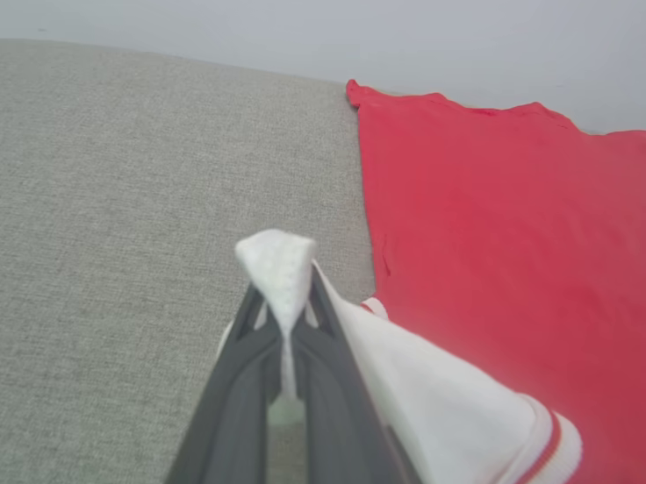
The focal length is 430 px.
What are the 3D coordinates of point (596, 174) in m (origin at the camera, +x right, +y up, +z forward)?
(0.227, 0.057, 0.364)

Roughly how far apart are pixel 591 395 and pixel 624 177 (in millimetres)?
245

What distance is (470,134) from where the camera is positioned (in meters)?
0.378

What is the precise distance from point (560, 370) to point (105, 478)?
208mm

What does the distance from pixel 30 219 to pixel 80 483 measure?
5.62 inches

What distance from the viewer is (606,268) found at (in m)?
0.273

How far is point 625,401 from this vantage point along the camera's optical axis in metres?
0.208

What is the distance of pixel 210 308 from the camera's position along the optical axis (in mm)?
202

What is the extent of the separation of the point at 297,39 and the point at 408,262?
461 mm

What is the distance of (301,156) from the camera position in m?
0.304

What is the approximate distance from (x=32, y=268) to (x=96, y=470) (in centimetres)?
10.5

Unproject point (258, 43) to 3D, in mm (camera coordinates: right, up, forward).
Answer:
(-91, 279, 592)

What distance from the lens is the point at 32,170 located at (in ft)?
0.815

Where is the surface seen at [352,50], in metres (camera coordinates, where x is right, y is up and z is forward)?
(0.040, 0.269, 0.600)

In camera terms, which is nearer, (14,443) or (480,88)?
(14,443)

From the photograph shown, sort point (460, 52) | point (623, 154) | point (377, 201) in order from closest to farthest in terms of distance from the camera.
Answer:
point (377, 201) < point (623, 154) < point (460, 52)

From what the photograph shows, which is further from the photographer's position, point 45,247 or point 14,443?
point 45,247

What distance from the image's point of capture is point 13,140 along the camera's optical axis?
267 millimetres

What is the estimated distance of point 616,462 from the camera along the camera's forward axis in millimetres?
181

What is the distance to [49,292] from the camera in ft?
0.634

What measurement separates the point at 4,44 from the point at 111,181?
0.946ft

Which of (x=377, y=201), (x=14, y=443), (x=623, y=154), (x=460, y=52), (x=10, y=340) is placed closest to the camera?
(x=14, y=443)

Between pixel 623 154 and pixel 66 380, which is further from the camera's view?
pixel 623 154
